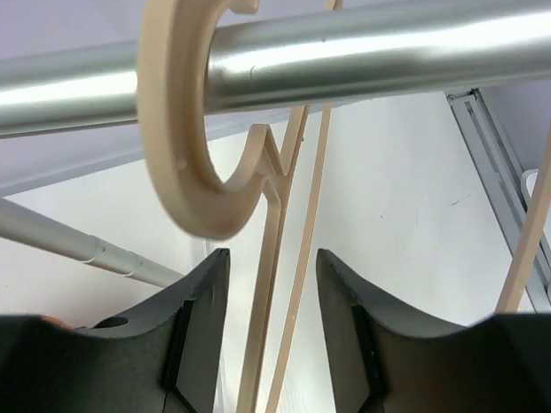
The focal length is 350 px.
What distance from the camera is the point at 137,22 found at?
415 millimetres

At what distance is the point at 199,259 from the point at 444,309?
379 millimetres

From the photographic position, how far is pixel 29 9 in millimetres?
375

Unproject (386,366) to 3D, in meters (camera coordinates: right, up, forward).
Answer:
(0.021, -0.030, 0.065)

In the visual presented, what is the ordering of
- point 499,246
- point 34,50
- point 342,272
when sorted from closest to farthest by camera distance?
1. point 342,272
2. point 34,50
3. point 499,246

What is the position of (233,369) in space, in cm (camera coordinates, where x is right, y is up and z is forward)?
(-6.2, -24.0, 50.7)

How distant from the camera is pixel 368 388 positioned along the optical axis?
7.0 cm

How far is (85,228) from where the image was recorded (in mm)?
633

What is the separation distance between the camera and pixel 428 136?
56.9cm

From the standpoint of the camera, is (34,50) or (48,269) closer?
(34,50)

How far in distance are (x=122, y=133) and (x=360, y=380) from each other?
0.63 metres

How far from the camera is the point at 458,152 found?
551 mm

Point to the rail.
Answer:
(388, 48)

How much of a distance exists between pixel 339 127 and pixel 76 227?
0.51 meters

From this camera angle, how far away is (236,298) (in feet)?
1.77

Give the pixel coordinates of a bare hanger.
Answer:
(179, 128)

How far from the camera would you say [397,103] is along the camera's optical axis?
0.60 meters

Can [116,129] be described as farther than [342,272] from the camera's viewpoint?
Yes

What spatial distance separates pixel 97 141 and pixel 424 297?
600mm
